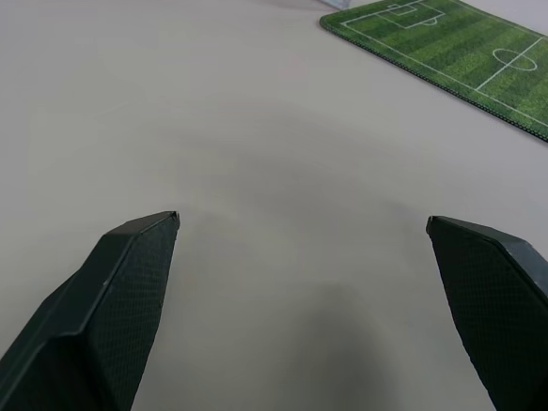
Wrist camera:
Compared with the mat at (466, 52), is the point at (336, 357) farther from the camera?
No

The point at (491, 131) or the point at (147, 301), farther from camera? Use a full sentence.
Of the point at (491, 131) and the point at (147, 301), the one sitting further away is the point at (491, 131).

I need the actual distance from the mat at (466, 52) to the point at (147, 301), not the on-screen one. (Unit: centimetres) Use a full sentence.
The distance of the mat at (466, 52) from the point at (147, 301) is about 28.6 centimeters.

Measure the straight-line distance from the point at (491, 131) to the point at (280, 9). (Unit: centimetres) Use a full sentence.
The actual distance between the point at (491, 131) and the point at (280, 9) is close to 17.2 centimeters.

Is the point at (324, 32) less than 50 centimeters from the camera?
Yes

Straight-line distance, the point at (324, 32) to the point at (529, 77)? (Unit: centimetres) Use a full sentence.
The 3D distance between the point at (324, 32) and the point at (529, 77) comes to 14.7 centimeters.

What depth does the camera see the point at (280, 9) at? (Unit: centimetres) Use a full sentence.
The point at (280, 9) lies at roughly 27.2 centimeters from the camera.

